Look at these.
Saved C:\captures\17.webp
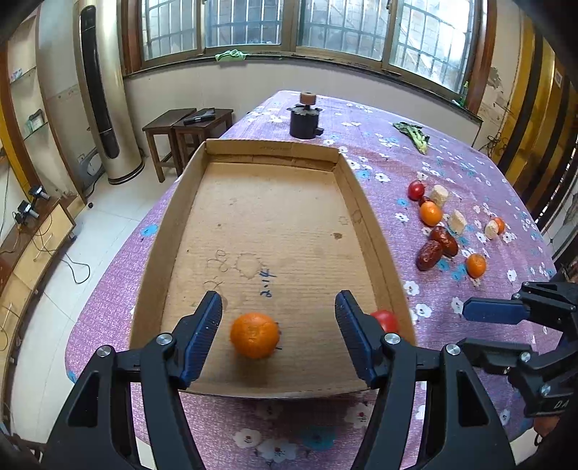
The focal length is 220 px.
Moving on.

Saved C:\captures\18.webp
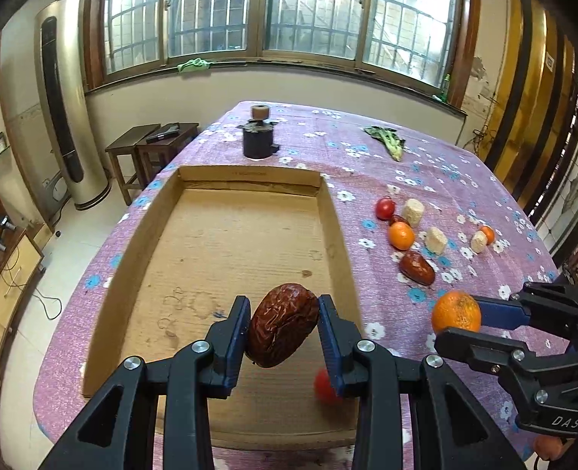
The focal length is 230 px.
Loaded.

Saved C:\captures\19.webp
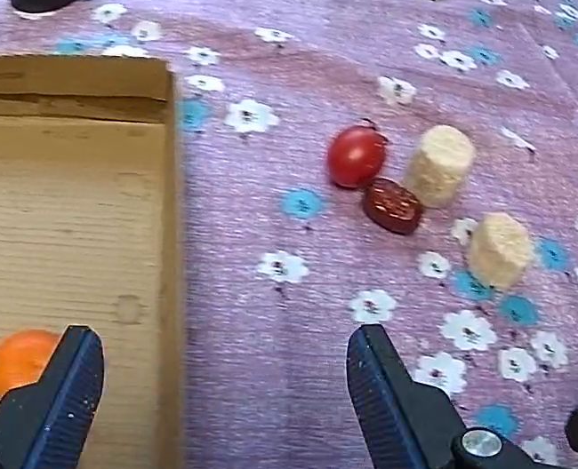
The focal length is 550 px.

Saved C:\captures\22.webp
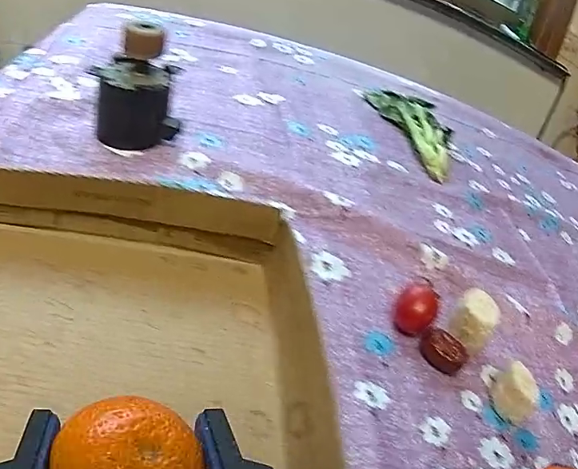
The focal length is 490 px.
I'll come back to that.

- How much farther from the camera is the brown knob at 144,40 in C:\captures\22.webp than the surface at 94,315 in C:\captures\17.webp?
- 7.0 inches
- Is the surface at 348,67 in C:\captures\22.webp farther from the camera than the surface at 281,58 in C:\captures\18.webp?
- no
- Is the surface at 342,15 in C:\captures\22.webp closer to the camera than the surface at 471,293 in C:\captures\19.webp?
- no
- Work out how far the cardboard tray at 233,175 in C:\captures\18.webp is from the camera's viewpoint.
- about 12.1 inches
